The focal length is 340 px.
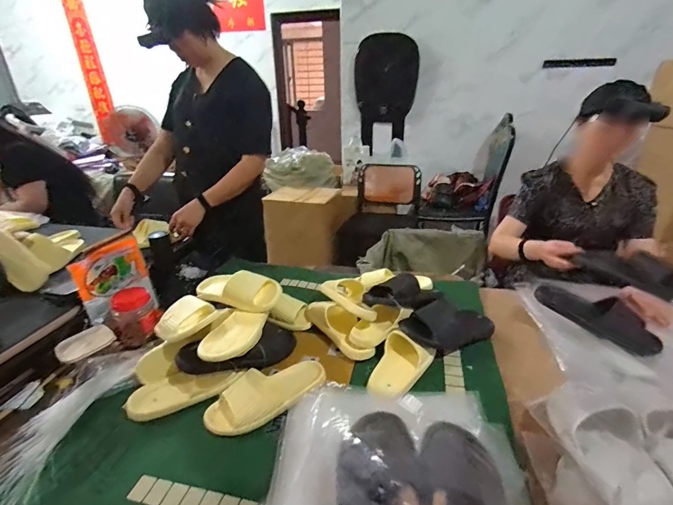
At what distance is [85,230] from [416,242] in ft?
4.11

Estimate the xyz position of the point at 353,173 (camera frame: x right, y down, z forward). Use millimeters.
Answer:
(124, -563, 2457)

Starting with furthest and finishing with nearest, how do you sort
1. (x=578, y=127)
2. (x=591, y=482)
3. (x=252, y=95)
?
1. (x=252, y=95)
2. (x=578, y=127)
3. (x=591, y=482)

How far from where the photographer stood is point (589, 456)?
1.654ft

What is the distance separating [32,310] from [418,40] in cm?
227.0

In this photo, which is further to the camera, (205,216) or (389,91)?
(389,91)

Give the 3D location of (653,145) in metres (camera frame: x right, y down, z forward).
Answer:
(1.445, -0.486, 1.554)

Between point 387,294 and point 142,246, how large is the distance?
82.0 centimetres

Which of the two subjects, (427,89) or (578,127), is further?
(427,89)

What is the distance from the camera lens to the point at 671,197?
1.53 m

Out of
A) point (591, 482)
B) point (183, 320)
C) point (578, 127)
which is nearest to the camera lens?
point (591, 482)

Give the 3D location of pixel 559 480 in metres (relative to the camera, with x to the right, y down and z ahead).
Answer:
(0.336, 0.343, 0.518)

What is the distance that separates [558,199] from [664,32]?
1458 mm

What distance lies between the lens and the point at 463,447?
47.3 cm

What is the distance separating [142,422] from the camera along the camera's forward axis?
2.205 feet

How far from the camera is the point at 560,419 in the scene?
21.23 inches

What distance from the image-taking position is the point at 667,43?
1.75m

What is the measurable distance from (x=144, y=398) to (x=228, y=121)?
3.191 ft

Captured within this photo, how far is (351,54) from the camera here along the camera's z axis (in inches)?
86.71

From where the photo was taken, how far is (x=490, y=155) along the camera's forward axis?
82.03 inches

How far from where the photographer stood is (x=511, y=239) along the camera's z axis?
1.18 meters

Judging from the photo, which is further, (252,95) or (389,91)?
(389,91)

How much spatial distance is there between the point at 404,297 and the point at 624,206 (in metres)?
0.78
